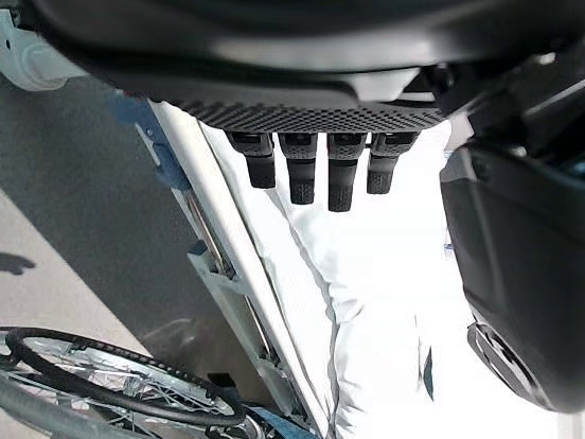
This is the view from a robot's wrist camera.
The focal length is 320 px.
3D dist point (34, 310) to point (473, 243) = 33.1 in.
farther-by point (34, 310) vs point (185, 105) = 23.9 in.
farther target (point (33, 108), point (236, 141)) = Point (33, 108).
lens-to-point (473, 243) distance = 2.6 in.
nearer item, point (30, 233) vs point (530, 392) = Point (530, 392).
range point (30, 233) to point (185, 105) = 29.3 in.
